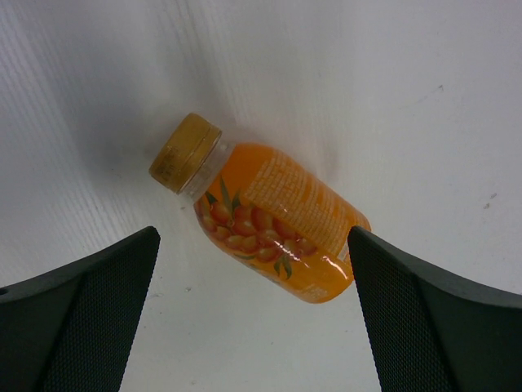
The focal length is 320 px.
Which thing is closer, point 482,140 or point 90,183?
point 90,183

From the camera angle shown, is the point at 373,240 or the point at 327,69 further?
the point at 327,69

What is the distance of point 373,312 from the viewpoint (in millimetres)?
119

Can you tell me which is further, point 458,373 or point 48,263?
point 48,263

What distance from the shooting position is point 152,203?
0.188 metres

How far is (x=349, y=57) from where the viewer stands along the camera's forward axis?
0.650 feet

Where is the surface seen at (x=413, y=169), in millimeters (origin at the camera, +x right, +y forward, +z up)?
(117, 251, 23)

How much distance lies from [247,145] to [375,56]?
110mm

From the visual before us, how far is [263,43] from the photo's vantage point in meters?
0.177

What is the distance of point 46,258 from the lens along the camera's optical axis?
0.583 ft

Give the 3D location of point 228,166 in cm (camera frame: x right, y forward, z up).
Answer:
(-1.8, 15.2, 1.5)

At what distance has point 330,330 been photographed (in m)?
0.288

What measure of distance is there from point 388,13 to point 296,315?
0.753 ft

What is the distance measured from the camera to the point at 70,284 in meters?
0.088

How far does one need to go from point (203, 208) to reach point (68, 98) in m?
0.085

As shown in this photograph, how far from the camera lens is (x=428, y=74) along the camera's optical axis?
22.4 cm

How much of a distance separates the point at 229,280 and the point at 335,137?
12.4 cm
